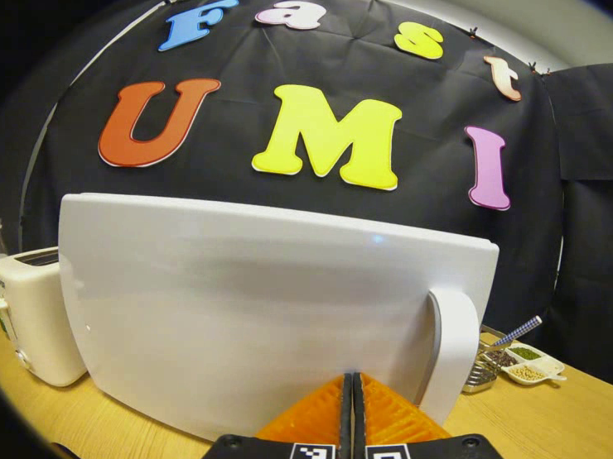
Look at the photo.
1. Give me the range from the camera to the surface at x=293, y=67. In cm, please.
Roughly 56.7 cm from the viewpoint.
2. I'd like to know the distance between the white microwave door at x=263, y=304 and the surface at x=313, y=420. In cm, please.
Around 6.9 cm.
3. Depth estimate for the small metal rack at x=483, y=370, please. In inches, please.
Approximately 10.6 in.
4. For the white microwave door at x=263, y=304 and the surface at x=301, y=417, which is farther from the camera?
Farther: the white microwave door at x=263, y=304
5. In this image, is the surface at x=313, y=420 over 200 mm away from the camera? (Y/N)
N.
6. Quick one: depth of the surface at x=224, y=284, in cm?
I'd estimate 12.9 cm.
